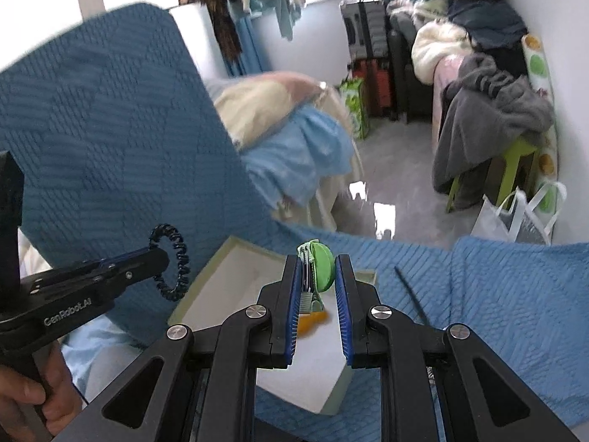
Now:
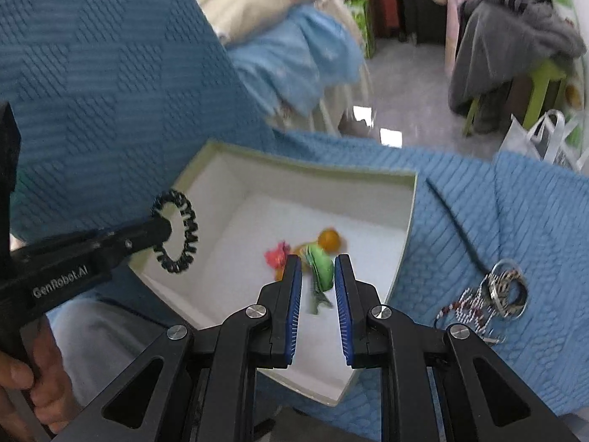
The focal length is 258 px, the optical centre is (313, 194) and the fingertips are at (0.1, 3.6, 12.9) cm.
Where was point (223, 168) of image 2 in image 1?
[238, 258]
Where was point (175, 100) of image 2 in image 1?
[204, 200]
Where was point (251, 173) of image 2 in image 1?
[261, 263]
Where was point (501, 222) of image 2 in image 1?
[453, 297]
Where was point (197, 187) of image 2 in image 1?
[215, 276]
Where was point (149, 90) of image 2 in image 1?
[185, 192]
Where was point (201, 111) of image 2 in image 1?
[223, 209]
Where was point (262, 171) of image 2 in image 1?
[268, 262]
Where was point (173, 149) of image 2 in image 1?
[201, 241]
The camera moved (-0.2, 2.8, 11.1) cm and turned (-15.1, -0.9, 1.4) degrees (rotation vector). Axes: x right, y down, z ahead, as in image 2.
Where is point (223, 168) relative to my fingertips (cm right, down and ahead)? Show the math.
In image 1: (238, 258)
Lens distortion: small
Corrected for the turn = (238, 258) rotated by (15.1, 0.9, -1.4) degrees = (245, 190)
Disparity in x = 245 - 223 = 22 px
Pixels from centre = 245 - 313 = -68 px
Depth = (focal length * move right - pixels from centre * move ahead) / disparity = (258 * (-0.2) - (-68) * 11.1) / 22 = (-51.6 - (-754.8)) / 22 = 703.2 / 22 = 32.0 cm
Right of the camera ~ -11.7 cm
Down from the camera ~ -3.3 cm
From the fingertips = (right, down, depth) - fingertips = (-11.7, -3.3, 32.0) - (0.1, 3.6, 12.9) = (-11.8, -6.9, 19.1) cm
Between the fingers? no
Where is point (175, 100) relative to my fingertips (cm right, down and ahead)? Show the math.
In image 1: (204, 200)
Lens distortion: too large to triangulate
Depth ~ 26.1 cm
Right of the camera ~ -16.5 cm
Down from the camera ~ -11.3 cm
From the fingertips = (right, down, depth) - fingertips = (-16.5, -11.3, 26.1) - (0.1, 3.6, 12.9) = (-16.6, -14.9, 13.2) cm
Between the fingers? no
